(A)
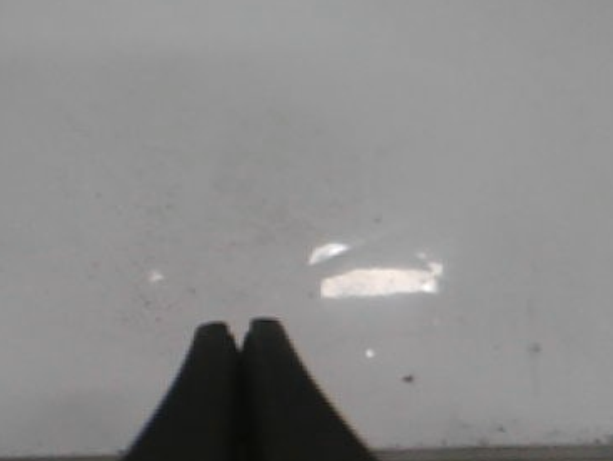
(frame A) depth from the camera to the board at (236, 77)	15 cm.
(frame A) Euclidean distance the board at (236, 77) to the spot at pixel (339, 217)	3 cm.
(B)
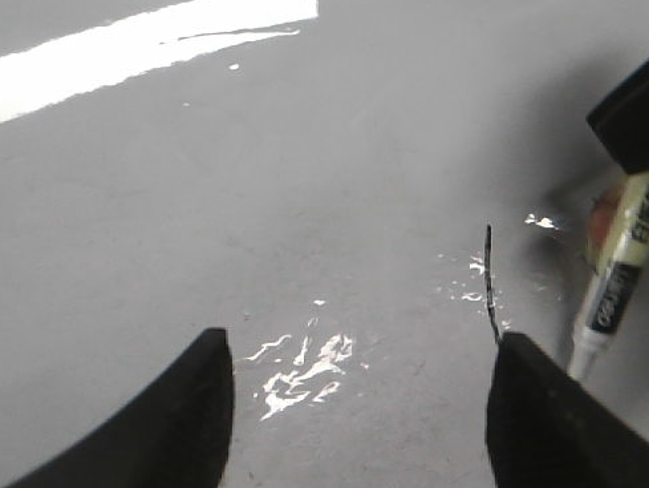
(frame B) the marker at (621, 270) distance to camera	22 cm.
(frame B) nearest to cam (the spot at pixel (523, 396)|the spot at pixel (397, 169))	The spot at pixel (523, 396).
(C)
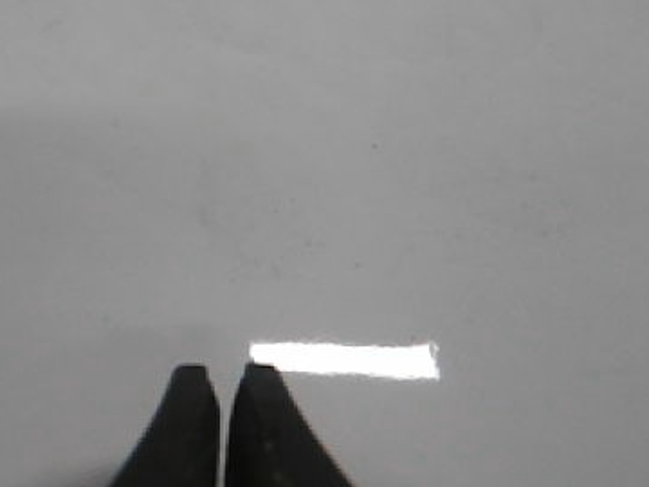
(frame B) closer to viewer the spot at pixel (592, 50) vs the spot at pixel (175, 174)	The spot at pixel (175, 174).
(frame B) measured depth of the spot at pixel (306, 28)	23 cm.
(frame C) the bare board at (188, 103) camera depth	16 cm.
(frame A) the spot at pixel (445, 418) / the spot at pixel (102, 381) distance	6 cm.
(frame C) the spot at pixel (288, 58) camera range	17 cm.
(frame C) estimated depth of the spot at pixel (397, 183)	17 cm.
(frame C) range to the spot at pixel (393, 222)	16 cm.
